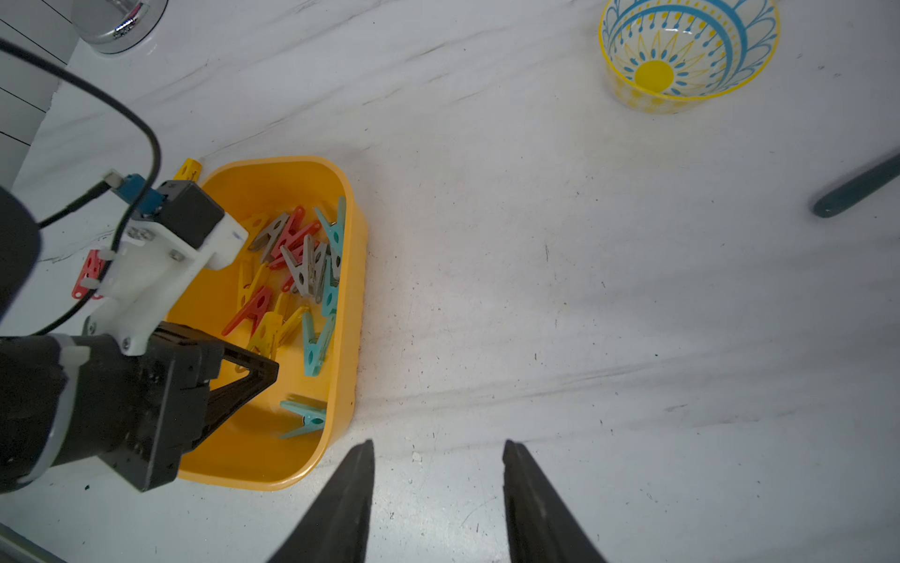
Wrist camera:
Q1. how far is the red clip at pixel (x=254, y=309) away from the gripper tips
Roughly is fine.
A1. Roughly 28 cm.

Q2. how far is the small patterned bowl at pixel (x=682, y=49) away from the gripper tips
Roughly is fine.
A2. Roughly 39 cm.

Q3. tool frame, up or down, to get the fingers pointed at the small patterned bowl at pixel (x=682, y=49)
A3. Up.

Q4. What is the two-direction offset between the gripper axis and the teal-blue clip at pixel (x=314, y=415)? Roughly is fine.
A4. Left: 11 cm and down: 13 cm.

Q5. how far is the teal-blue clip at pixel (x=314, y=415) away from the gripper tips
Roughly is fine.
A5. Roughly 22 cm.

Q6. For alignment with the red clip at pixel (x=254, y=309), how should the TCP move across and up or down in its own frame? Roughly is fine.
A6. Left: 19 cm and down: 7 cm.

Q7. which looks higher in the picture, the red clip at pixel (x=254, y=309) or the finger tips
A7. The red clip at pixel (x=254, y=309).

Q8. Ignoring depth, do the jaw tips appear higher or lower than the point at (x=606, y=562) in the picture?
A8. Higher.

